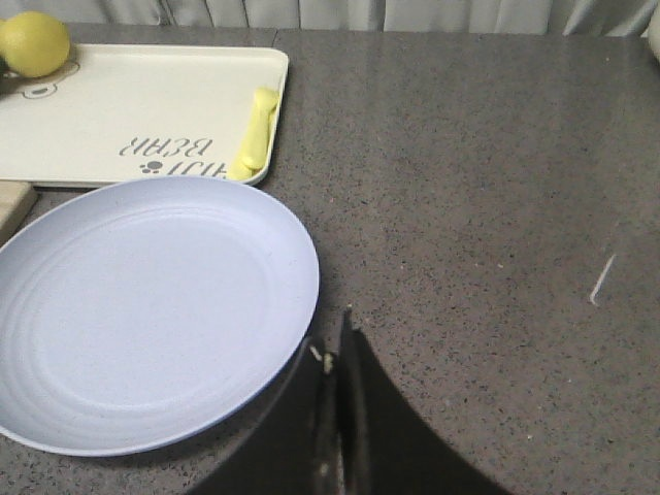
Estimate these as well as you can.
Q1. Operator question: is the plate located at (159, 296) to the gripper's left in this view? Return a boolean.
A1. true

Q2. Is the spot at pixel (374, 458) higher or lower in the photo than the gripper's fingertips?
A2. lower

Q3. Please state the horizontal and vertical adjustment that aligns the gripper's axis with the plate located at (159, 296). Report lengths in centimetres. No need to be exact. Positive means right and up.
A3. (-12, -10)

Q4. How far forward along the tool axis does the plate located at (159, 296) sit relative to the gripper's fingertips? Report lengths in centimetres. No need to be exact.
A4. 23

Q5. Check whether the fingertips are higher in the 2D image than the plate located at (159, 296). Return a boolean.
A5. false

